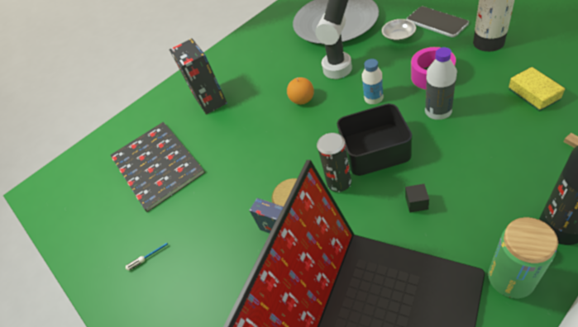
Input: Give me the depth of the can at [334, 162].
(1) 79 cm
(2) 143 cm
(3) 260 cm
Output: 1
Input: So how far is the can at [334, 162] from the phone at [438, 21]?
(1) 62 cm
(2) 131 cm
(3) 279 cm
Output: 1
Input: please estimate depth for the surface at [176, 84]
(1) 123 cm
(2) 221 cm
Output: 1
Input: The cube at [417, 197] and the phone at [438, 21]: which is further from the camera?
(1) the cube
(2) the phone
Output: 2
Input: Which of the surface at [248, 267] and the surface at [542, 255] is at the greater distance from the camera?
(1) the surface at [542, 255]
(2) the surface at [248, 267]
Output: 2
